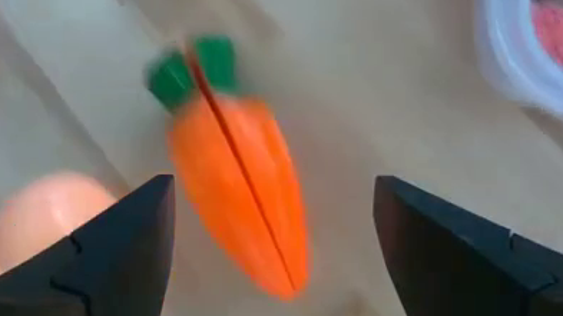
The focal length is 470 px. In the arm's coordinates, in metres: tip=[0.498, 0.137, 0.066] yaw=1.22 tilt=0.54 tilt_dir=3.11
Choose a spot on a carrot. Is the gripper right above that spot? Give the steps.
Carrot: pixel (238, 182)
Spot straight below the gripper: (306, 195)
Gap right in the image ≈ -0.023 m
Gap up in the image ≈ 0.004 m
Image right, in the arm's axes = (cos(yaw), sin(yaw)) = (cos(1.22), sin(1.22)) = (0.344, 0.939)
Image up, in the arm's axes = (-sin(yaw), cos(yaw)) = (-0.939, 0.344)
Move = gap right × image right + gap up × image up = -0.023 × (0.344, 0.939) + 0.004 × (-0.939, 0.344) = (-0.012, -0.020) m
New position = tip + move = (0.498, 0.137) + (-0.012, -0.020) = (0.486, 0.117) m
Length of the move = √((-0.012)² + (-0.020)²) = 0.023 m
Lined up (within 0.02 m)? 0.023 ≥ 0.02, so no
